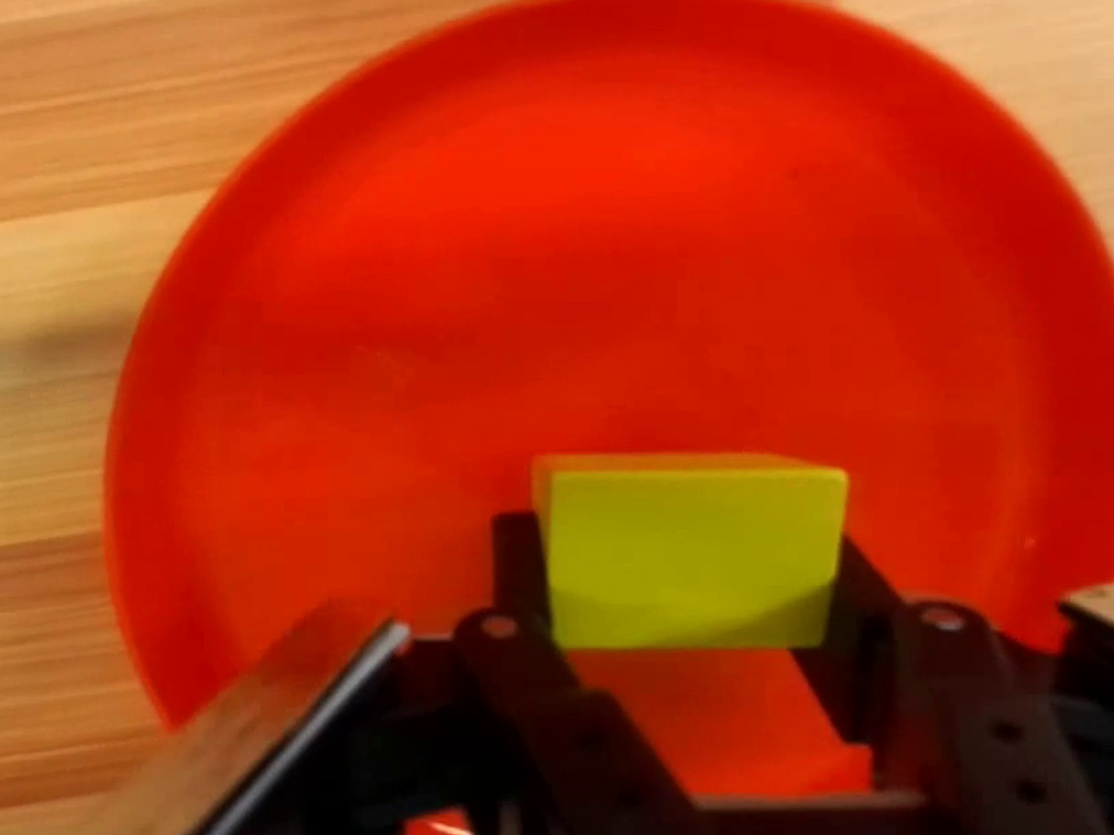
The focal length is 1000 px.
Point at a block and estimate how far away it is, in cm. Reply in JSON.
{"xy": [694, 538], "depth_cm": 14.7}
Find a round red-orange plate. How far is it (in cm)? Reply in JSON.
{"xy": [650, 224], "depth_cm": 18.1}
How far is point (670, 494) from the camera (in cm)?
14.5
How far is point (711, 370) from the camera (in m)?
0.191
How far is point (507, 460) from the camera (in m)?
0.197
